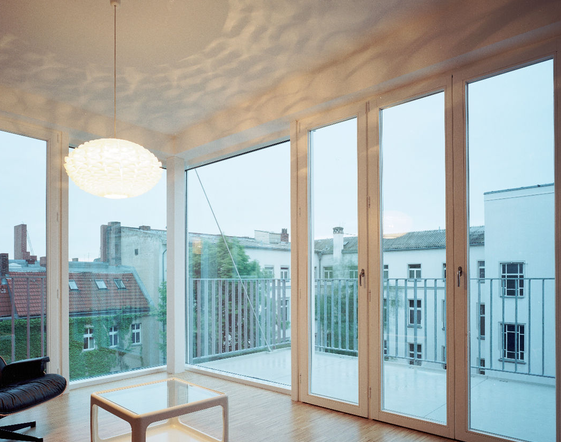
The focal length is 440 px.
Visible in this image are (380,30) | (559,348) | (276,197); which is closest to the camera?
(559,348)

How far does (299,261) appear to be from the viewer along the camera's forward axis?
3.96 m

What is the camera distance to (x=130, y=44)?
3209 millimetres

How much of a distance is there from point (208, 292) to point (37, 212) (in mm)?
2055

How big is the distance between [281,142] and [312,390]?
7.92 feet

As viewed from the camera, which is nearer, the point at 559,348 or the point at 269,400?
the point at 559,348

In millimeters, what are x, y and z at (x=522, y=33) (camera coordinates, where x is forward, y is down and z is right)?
(2752, -1083, 1400)

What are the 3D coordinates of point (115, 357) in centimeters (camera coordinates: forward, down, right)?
(462, 150, -181)

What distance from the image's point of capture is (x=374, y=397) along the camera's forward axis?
3.35 m

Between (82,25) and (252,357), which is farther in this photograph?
(252,357)

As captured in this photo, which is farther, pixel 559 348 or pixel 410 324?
pixel 410 324

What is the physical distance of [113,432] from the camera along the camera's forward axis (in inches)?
114

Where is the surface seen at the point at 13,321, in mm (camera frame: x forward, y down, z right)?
(3762, 905, -2415)

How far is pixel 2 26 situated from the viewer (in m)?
2.90

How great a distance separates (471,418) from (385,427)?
1.96 feet

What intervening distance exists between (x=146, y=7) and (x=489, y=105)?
2287mm

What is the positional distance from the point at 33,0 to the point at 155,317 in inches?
137

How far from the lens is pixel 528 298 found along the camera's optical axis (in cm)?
279

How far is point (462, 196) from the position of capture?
9.98 feet

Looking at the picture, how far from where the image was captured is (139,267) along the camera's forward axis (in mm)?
4940

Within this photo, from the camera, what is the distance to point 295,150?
4054 mm

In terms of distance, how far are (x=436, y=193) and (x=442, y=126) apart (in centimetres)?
47

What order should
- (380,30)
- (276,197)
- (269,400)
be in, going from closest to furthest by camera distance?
(380,30), (269,400), (276,197)
